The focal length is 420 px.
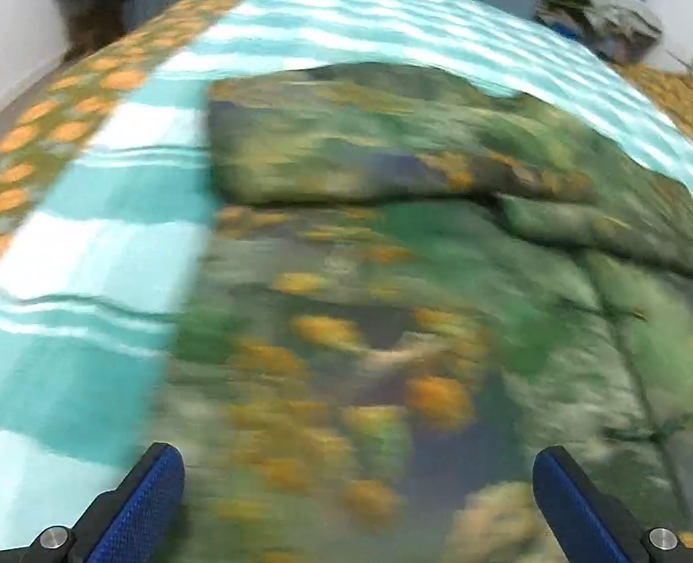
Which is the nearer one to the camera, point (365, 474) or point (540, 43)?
point (365, 474)

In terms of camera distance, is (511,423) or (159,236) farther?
(159,236)

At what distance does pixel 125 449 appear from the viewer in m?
0.156

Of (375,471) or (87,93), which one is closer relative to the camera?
(375,471)

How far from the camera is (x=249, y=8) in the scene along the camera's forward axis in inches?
26.77

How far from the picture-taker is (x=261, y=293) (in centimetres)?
21.3

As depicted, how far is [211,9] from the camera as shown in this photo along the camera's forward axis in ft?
2.159

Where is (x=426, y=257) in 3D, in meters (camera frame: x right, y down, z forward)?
(0.048, -0.015, 0.251)

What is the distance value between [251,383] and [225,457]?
0.036 metres

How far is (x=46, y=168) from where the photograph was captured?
0.277 metres

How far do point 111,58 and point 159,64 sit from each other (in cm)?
7.8

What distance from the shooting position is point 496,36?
0.929 metres

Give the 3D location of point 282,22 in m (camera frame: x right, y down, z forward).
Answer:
(-0.113, -0.454, 0.624)

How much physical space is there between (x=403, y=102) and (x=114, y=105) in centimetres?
29.6

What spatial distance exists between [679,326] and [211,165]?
37.5cm

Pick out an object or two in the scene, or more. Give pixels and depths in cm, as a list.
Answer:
- large green padded jacket [428,301]: 22.4 cm

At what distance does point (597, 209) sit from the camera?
32.5 cm

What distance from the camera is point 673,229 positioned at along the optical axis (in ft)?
1.108
